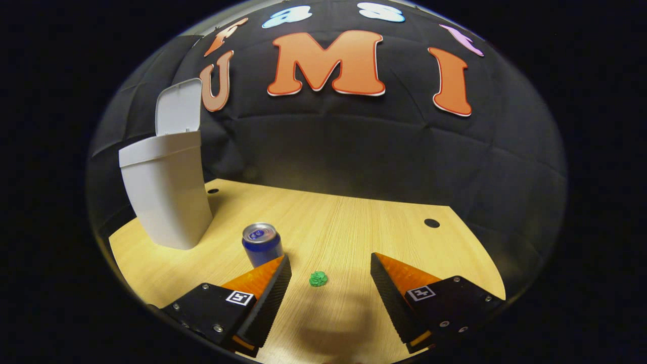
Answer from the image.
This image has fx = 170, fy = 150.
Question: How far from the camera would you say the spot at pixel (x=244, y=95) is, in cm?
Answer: 45.2

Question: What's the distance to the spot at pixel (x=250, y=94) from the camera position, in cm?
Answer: 44.8

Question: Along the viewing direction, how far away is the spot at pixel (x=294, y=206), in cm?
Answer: 51.4

